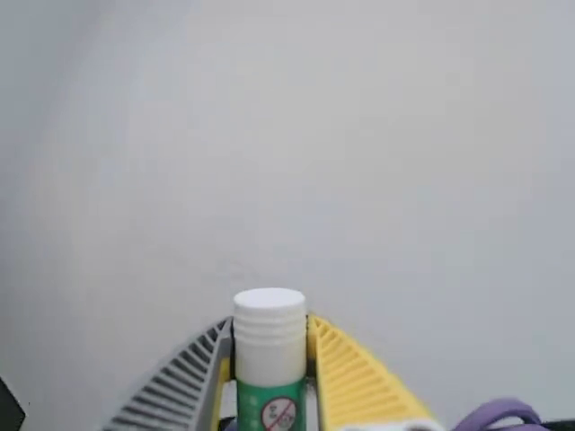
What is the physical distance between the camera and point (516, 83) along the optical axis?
445mm

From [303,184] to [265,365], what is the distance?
0.345 metres

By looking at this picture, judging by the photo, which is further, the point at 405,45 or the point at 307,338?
the point at 405,45

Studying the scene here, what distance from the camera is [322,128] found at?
46.3cm

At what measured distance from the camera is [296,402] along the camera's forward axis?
0.135 m

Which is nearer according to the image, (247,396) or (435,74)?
(247,396)

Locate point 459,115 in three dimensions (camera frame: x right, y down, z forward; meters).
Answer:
(0.201, -0.105, 0.454)

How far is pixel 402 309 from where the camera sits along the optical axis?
46.4 centimetres

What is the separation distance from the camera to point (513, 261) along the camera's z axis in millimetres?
453

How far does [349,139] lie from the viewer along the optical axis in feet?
1.514

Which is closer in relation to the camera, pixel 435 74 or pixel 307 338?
pixel 307 338

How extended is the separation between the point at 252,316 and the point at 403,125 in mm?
381

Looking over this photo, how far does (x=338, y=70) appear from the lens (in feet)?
1.503

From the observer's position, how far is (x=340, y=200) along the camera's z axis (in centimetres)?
46.4

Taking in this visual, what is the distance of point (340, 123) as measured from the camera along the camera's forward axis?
46.1 cm

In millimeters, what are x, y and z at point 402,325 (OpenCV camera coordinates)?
(141, 130, 464)

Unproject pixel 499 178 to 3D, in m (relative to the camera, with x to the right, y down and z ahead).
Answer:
(0.244, -0.036, 0.452)

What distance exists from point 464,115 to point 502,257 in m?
0.162

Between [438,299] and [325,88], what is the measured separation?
0.883 ft

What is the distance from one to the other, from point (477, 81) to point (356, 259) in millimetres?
237
